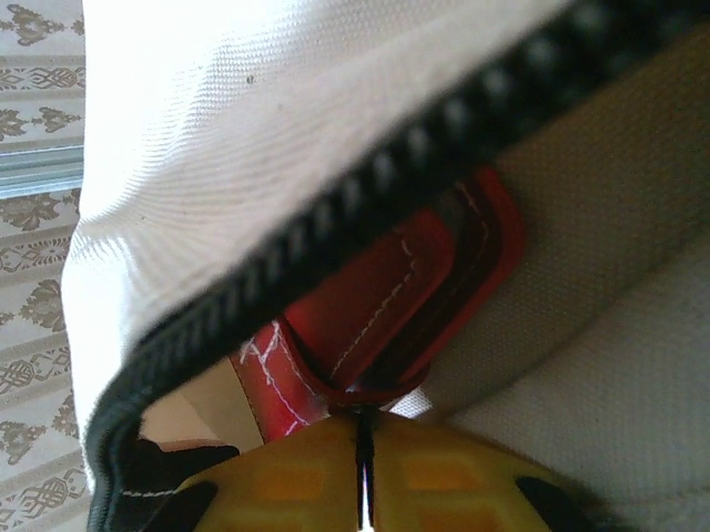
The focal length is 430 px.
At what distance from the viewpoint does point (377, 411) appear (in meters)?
0.086

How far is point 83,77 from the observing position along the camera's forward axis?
1.572ft

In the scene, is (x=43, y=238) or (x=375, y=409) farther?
(x=43, y=238)

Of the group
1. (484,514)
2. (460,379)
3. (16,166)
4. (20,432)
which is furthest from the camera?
(16,166)

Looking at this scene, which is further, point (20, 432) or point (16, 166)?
point (16, 166)

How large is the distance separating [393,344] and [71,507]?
1.903ft

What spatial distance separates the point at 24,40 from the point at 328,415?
51.7 centimetres

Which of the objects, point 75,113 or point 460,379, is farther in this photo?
point 75,113

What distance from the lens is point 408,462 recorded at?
6.8 centimetres

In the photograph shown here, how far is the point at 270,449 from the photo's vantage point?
7.2 centimetres

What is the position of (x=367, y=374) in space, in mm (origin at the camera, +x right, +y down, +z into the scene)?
(2, 21, 84)

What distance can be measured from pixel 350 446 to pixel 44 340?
592 mm

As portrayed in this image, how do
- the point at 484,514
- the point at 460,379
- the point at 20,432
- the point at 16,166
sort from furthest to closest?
1. the point at 16,166
2. the point at 20,432
3. the point at 460,379
4. the point at 484,514

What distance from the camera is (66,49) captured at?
0.438 metres

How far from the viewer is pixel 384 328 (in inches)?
3.05

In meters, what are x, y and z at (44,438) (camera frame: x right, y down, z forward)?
(-0.360, 0.198, 0.492)

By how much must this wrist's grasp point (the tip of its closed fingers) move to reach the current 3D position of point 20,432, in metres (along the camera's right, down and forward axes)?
(-0.383, 0.153, 0.391)

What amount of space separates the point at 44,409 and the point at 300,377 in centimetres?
56.1

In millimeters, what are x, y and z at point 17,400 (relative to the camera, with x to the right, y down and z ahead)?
(-392, 155, 492)

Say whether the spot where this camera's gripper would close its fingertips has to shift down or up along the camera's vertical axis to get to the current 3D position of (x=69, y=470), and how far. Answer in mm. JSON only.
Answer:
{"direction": "down", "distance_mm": 200}

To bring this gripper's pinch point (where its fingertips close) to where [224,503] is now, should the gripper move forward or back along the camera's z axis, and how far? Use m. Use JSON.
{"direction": "back", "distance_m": 0.035}

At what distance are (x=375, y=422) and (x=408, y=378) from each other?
0.035 feet

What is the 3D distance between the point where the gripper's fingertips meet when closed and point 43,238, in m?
0.622

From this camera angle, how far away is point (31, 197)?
56.4cm

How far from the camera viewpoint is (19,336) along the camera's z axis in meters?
0.512

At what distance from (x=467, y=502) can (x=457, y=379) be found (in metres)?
0.023

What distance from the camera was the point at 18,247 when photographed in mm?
541
